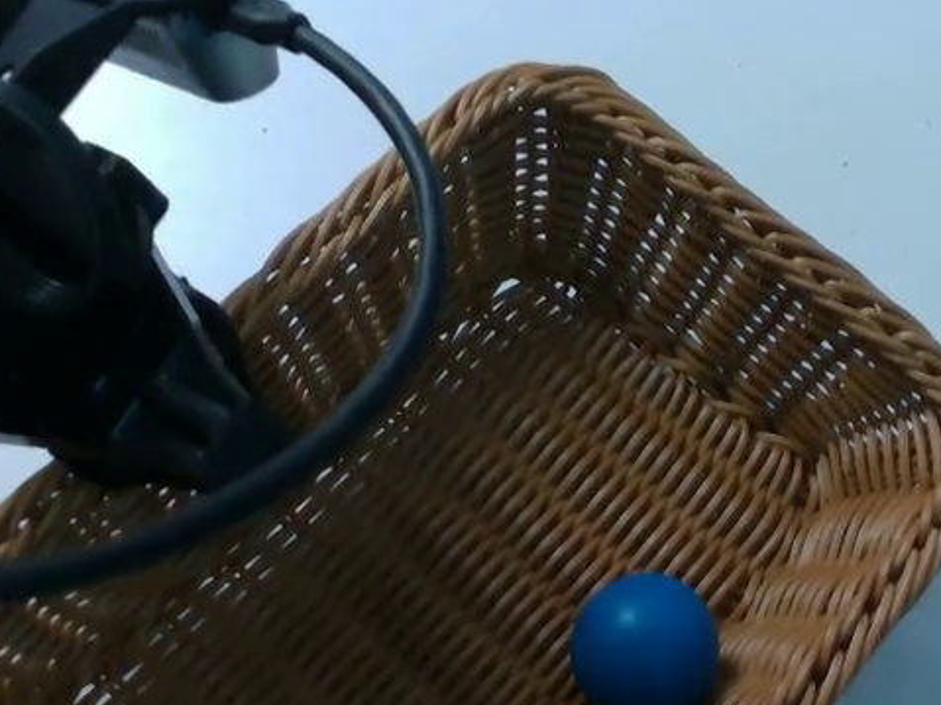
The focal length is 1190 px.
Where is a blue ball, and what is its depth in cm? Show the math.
Location: (647, 631)
Endpoints: (572, 651), (718, 651)
Apparent size = 718 - 572 = 146 px
Physical size ≈ 4.2 cm
Depth = focal length * physical size / apparent size = 1190 * 4.2 / 146 = 34.2 cm
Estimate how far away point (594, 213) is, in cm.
39.8
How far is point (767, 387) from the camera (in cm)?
39.0
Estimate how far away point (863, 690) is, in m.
0.380
